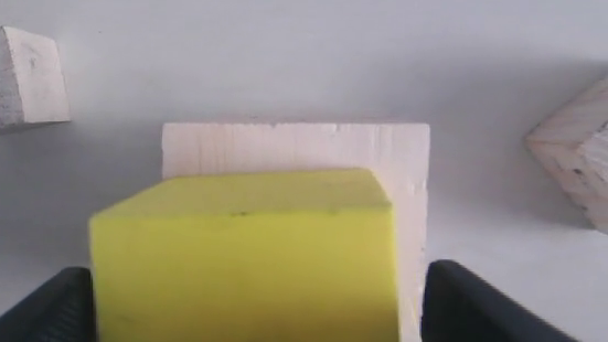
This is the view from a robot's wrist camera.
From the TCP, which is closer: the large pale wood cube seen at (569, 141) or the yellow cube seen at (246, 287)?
yellow cube
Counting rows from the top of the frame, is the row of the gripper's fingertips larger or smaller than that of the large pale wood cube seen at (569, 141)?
larger
